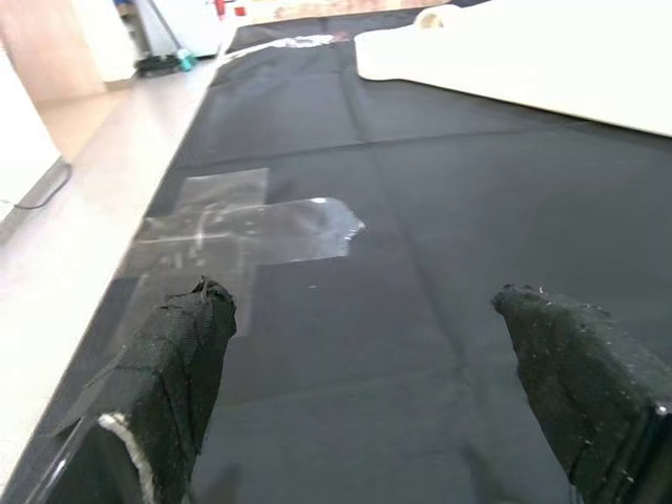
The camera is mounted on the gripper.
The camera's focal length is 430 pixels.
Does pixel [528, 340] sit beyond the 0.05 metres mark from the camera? Yes.
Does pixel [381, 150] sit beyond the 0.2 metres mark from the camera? Yes.
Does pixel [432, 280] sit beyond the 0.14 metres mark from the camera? Yes.
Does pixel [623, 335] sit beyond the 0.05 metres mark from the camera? Yes.
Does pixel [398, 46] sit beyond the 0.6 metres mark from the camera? No.
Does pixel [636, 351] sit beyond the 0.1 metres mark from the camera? No.
